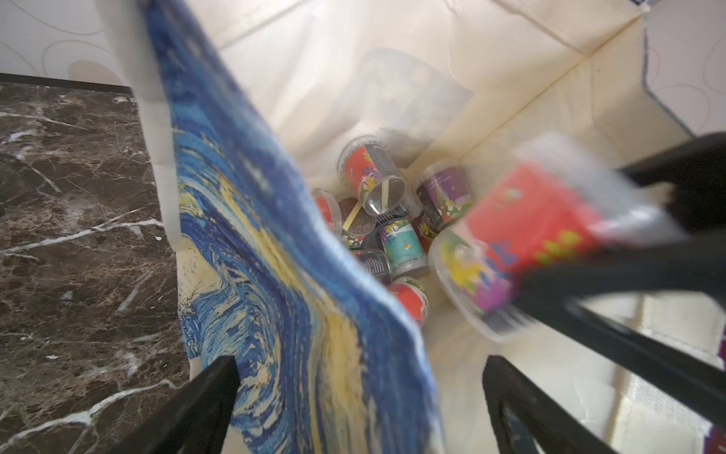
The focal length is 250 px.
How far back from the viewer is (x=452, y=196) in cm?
30.7

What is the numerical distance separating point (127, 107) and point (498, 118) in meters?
0.47

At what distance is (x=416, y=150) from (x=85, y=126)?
418mm

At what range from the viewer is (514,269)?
97mm

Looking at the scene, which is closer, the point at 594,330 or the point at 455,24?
the point at 594,330

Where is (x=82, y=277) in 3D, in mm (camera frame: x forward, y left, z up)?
(250, 274, -47)

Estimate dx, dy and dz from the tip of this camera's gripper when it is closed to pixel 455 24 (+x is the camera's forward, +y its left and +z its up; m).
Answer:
(0.111, -0.078, 0.204)

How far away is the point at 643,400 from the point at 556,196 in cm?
10.5

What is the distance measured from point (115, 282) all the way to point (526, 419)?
34.8cm

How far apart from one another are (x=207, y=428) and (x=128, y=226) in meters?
0.30

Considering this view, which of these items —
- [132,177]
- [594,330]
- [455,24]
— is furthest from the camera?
[132,177]

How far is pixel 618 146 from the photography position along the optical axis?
0.538ft

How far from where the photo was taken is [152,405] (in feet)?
0.74

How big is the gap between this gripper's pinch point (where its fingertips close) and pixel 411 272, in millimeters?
219

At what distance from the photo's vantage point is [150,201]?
11.90 inches

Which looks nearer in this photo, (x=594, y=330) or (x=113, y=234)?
(x=594, y=330)

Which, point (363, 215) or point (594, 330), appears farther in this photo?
point (363, 215)

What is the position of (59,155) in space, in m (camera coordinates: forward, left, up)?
(0.292, 0.347, 0.077)

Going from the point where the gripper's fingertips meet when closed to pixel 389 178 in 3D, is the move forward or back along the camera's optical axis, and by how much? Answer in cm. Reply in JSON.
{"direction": "forward", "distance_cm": 17.7}

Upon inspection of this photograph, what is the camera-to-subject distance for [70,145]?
30.1 centimetres

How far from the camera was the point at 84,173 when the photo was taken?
0.29m

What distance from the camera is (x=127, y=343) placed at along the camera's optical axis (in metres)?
0.24

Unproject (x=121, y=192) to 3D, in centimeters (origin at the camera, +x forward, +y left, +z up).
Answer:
(29.7, 27.9, 3.8)

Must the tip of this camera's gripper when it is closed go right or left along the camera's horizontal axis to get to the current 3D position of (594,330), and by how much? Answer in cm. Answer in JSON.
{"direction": "right", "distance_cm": 7.8}

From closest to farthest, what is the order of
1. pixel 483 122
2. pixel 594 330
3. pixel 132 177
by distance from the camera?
pixel 594 330 → pixel 483 122 → pixel 132 177

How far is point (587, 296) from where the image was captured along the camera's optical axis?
0.08 metres
